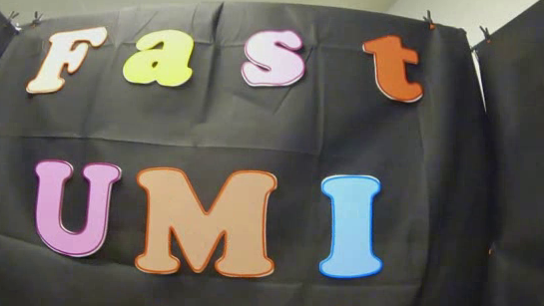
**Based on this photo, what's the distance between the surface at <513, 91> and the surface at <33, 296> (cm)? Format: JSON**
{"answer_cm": 169.8}

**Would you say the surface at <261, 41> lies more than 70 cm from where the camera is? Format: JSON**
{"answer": true}

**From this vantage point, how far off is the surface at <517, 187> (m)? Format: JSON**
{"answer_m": 0.808}

